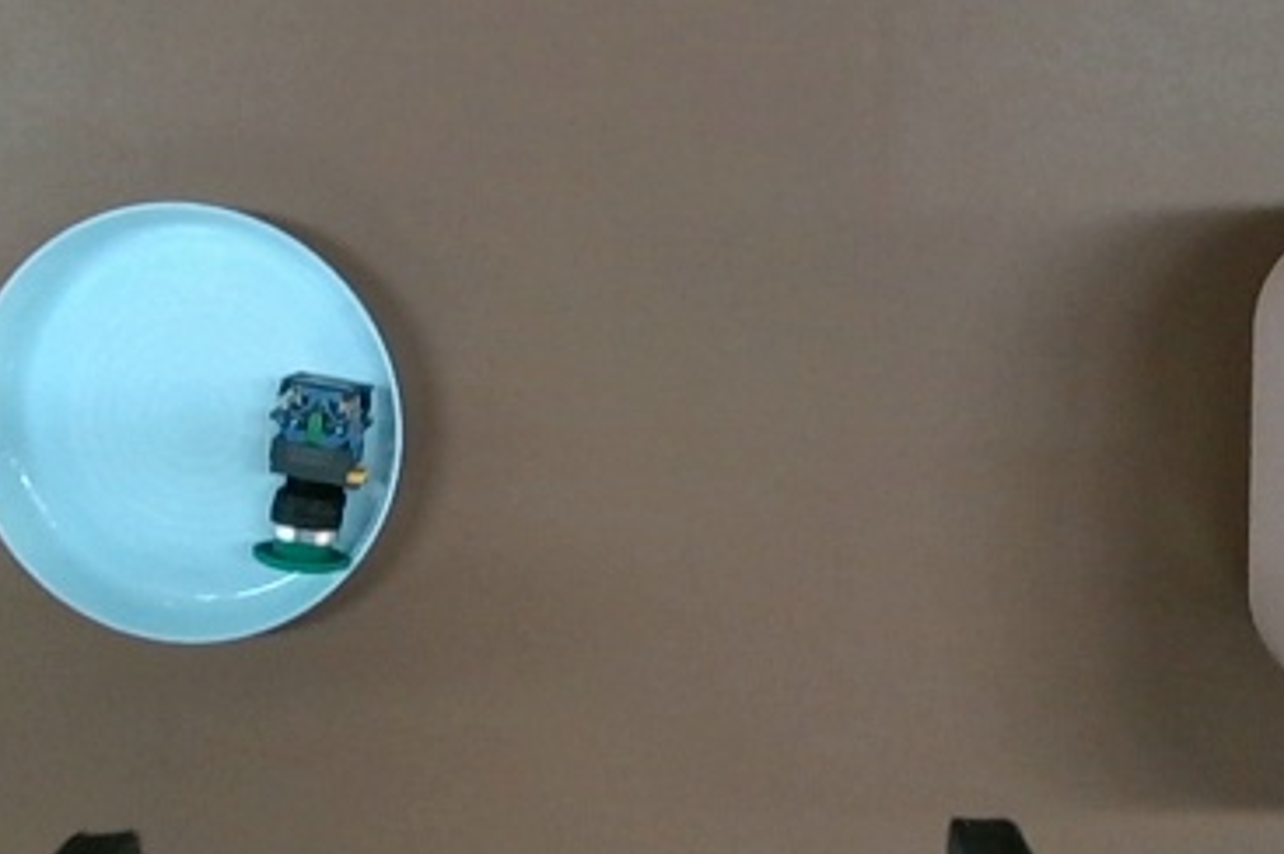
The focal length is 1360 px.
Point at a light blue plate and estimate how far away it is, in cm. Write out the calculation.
Pixel: (85, 495)
Edges: (183, 204), (183, 642)
Size in pixels = 642 - 204 = 438 px
True size ≈ 18.3 cm
Distance = focal length · true size / size in pixels = 1360 · 18.3 / 438 = 56.8 cm
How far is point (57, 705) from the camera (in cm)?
59.4
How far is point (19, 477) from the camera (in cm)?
57.6
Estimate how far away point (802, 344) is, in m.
0.561
